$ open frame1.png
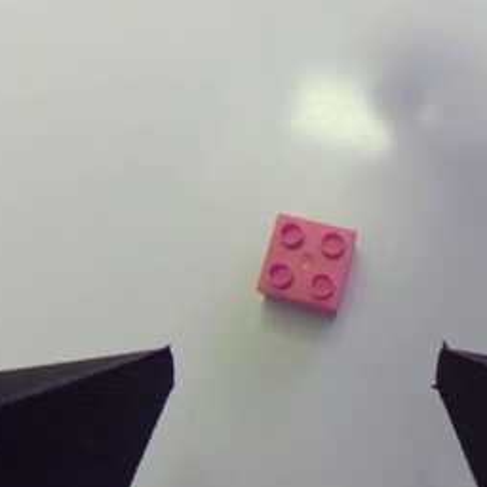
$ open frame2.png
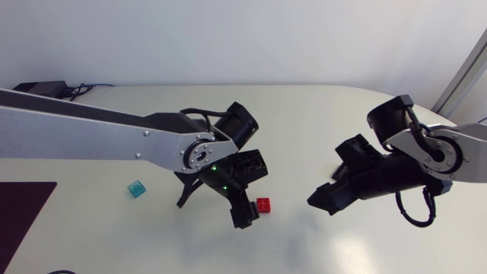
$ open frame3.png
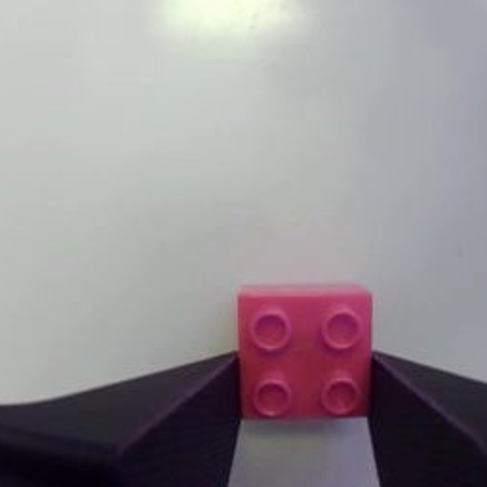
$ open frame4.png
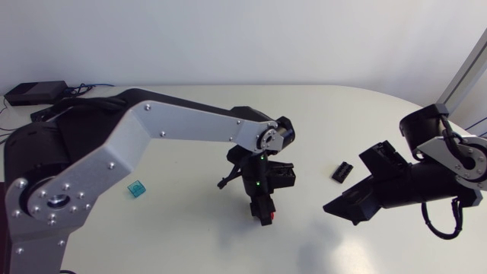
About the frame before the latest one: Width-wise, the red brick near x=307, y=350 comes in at 3.1 cm.
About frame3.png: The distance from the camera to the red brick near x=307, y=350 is 9.8 cm.
